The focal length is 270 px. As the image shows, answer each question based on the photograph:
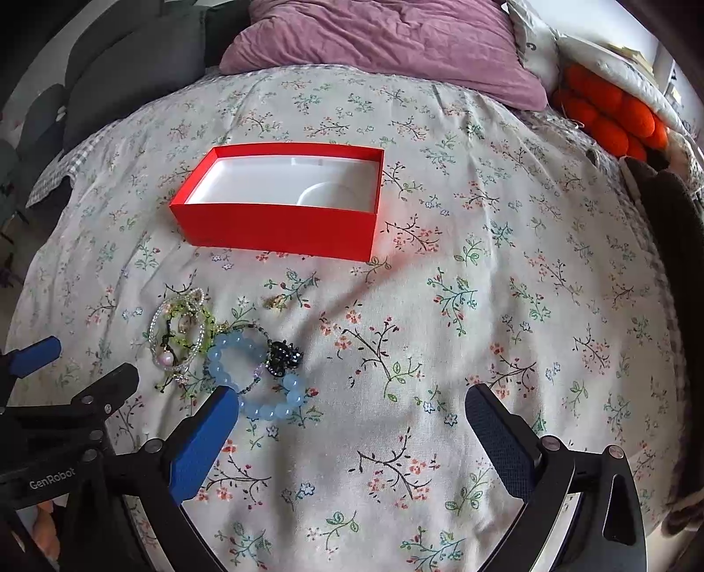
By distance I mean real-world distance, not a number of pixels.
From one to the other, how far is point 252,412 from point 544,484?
173 millimetres

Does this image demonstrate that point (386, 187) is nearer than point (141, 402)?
No

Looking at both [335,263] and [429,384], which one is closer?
[429,384]

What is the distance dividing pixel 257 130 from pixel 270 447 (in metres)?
0.382

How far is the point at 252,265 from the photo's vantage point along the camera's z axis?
0.218 metres

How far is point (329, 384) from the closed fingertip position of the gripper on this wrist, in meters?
0.054

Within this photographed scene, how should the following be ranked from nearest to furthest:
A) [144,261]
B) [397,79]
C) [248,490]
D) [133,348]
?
[248,490] < [133,348] < [144,261] < [397,79]

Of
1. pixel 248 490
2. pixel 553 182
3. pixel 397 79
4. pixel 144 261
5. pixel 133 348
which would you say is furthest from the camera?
pixel 397 79

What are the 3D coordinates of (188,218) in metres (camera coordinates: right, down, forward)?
(-0.142, -0.079, 0.195)

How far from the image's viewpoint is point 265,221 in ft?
0.636

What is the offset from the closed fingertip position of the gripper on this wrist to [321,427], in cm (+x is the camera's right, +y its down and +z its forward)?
(-2.1, 4.0, 3.5)

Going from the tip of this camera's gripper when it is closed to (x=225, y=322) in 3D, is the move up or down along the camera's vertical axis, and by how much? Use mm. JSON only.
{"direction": "up", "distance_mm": 27}

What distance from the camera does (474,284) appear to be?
0.216 m

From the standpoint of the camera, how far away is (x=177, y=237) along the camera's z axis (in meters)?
0.232

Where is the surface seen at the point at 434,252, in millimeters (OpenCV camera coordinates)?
(72, -51, 230)

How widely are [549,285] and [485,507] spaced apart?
0.210 metres

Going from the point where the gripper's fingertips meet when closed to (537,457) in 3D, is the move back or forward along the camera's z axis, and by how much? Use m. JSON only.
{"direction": "back", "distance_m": 0.072}

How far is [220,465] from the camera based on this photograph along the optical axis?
14.7 cm

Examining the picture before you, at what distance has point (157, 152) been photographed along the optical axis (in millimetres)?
304

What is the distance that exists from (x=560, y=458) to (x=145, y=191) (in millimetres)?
453

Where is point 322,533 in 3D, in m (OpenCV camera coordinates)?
(-0.019, 0.140, 0.127)

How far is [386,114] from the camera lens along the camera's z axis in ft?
1.041

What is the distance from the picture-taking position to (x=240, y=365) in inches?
7.26

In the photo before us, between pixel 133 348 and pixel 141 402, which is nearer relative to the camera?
pixel 141 402

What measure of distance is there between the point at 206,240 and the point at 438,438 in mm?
252

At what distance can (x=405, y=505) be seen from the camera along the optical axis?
13.8 centimetres

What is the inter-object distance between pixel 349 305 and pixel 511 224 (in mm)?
207
